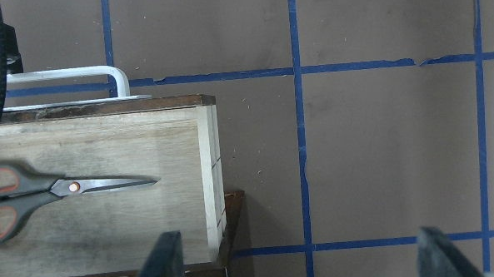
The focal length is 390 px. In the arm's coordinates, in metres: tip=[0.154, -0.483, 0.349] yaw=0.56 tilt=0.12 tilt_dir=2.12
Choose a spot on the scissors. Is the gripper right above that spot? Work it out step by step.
Scissors: at (27, 190)
Going straight down, the gripper lands at: (280, 145)
Gap right in the picture ≈ -0.236 m
Gap up in the picture ≈ -0.019 m
Picture right, in the arm's axes = (cos(yaw), sin(yaw)) = (cos(0.56), sin(0.56)) = (0.847, 0.531)
Picture up, in the arm's axes = (-sin(yaw), cos(yaw)) = (-0.531, 0.847)
Move = gap right * picture right + gap up * picture up = -0.236 * (0.847, 0.531) + (-0.019) * (-0.531, 0.847) = (-0.190, -0.141) m
New position = tip + move = (0.154, -0.483) + (-0.190, -0.141) = (-0.036, -0.624) m
Distance to move = sqrt((-0.190)^2 + (-0.141)^2) = 0.237 m
Lined up (within 0.02 m)? 0.237 >= 0.02, so no
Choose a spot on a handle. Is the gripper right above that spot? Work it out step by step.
Handle: at (17, 210)
Going straight down, the gripper lands at: (280, 145)
Gap right in the picture ≈ -0.242 m
Gap up in the picture ≈ -0.037 m
Picture right, in the arm's axes = (cos(yaw), sin(yaw)) = (cos(0.56), sin(0.56)) = (0.847, 0.531)
Picture up, in the arm's axes = (-sin(yaw), cos(yaw)) = (-0.531, 0.847)
Move = gap right * picture right + gap up * picture up = -0.242 * (0.847, 0.531) + (-0.037) * (-0.531, 0.847) = (-0.185, -0.160) m
New position = tip + move = (0.154, -0.483) + (-0.185, -0.160) = (-0.031, -0.643) m
Distance to move = sqrt((-0.185)^2 + (-0.160)^2) = 0.245 m
Lined up (within 0.02 m)? 0.245 >= 0.02, so no
